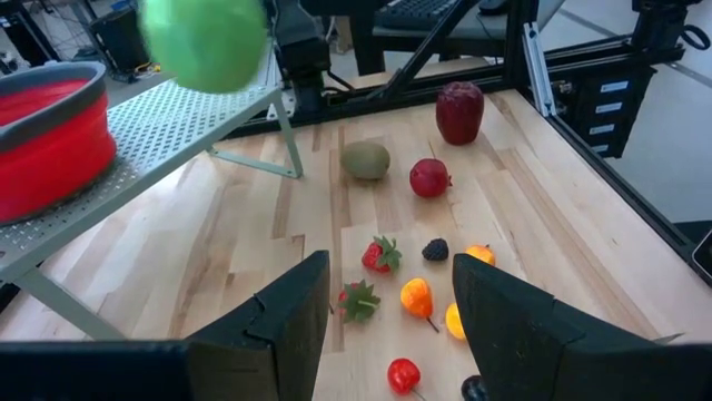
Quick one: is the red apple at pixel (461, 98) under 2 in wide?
no
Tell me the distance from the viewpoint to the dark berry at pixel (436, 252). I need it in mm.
364
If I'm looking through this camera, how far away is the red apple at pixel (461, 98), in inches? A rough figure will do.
19
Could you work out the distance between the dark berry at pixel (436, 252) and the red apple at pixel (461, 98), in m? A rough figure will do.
0.23
